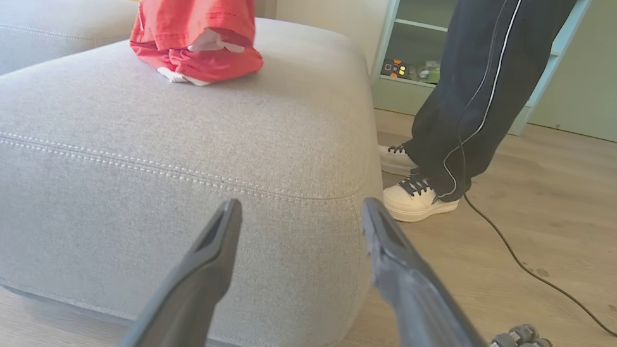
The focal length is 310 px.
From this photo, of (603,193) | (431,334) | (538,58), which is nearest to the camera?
(431,334)

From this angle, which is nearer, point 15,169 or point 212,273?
point 212,273

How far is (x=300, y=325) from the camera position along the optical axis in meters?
0.35

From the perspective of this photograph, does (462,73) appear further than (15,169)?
Yes

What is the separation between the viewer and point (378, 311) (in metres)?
0.60

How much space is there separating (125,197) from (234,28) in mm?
215

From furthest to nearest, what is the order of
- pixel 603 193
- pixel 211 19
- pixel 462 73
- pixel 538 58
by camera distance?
1. pixel 603 193
2. pixel 462 73
3. pixel 538 58
4. pixel 211 19

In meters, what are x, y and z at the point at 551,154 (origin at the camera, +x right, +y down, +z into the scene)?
(1.203, -0.092, 1.503)

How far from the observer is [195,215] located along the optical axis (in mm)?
301

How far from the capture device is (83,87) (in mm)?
372

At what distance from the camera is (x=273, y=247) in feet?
1.00

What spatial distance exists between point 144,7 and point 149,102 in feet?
0.51

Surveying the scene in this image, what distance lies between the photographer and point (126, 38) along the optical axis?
2.540 ft

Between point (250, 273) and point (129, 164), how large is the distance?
6.37 inches

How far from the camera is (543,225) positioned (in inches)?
38.13

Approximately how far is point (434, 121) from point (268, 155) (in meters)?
0.70

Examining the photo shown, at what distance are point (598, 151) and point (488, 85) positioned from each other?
1.56m

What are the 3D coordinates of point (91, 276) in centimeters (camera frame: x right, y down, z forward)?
(-25.3, 12.0, 35.9)

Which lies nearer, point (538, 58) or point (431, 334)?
point (431, 334)

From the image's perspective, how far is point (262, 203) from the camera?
299 millimetres

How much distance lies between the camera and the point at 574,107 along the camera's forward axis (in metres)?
1.78

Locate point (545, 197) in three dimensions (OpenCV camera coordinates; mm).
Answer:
(872, 88, 1121)

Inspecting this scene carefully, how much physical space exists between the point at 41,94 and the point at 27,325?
374mm
